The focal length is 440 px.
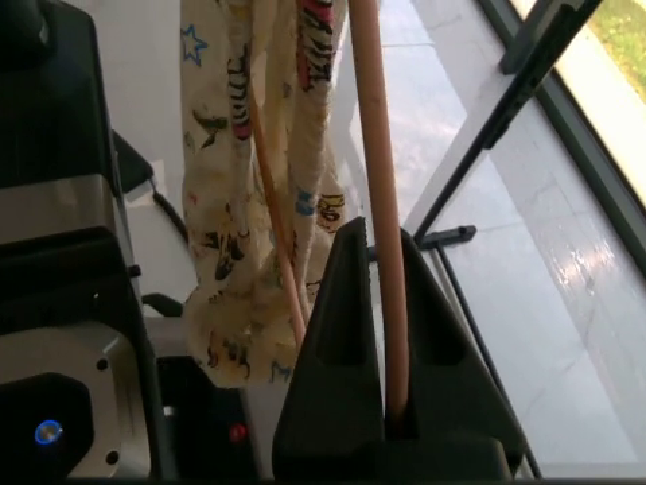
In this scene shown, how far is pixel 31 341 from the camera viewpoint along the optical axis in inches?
11.46

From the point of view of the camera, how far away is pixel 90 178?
0.324 metres

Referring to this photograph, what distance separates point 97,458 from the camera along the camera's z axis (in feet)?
0.855

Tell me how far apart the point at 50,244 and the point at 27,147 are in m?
0.084

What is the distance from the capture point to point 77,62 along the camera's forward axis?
0.364 meters

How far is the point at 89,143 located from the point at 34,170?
43 mm

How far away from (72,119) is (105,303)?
0.149 meters

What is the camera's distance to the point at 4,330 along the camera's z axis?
0.985ft

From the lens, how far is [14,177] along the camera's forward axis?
12.46 inches

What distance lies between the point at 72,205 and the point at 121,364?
119 millimetres

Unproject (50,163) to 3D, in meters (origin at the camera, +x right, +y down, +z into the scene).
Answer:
(-0.202, -0.058, 0.324)

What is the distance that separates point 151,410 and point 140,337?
1.96 inches

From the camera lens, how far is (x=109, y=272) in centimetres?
32.0

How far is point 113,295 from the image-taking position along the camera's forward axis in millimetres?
316

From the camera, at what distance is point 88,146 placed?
0.335 m

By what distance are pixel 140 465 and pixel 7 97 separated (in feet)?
0.970

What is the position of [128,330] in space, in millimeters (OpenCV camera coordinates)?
(-136, 62, 306)

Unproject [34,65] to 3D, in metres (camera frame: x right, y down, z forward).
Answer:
(-0.234, -0.144, 0.354)
